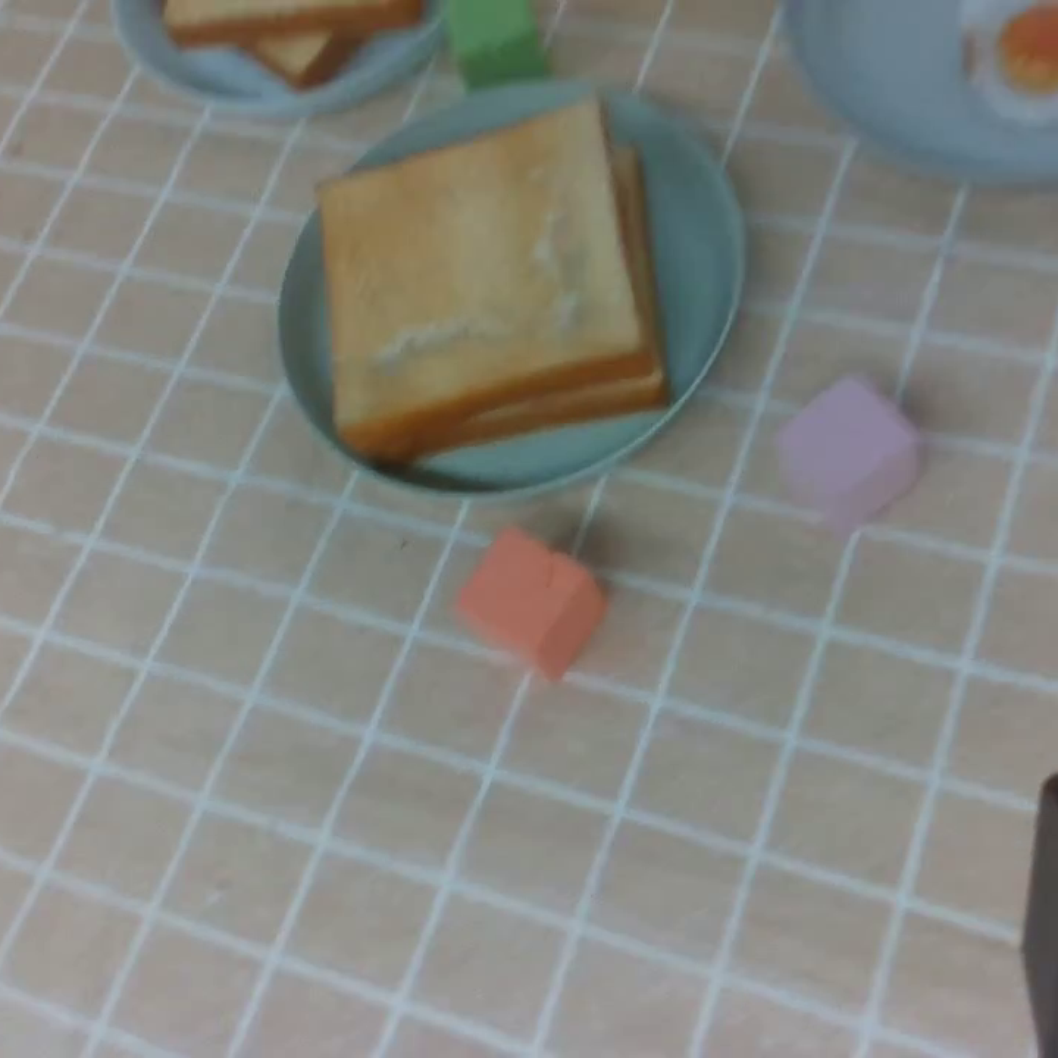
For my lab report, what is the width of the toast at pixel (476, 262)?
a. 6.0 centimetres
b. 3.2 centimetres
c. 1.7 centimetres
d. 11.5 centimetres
d
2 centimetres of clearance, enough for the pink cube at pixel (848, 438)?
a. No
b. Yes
a
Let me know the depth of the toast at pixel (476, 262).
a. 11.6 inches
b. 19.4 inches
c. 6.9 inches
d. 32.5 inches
b
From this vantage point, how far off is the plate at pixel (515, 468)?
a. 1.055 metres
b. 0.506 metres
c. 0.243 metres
b
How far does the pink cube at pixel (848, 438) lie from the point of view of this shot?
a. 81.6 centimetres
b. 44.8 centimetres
b
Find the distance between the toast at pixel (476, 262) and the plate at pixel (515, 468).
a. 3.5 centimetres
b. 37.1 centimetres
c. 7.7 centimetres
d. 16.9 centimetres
c
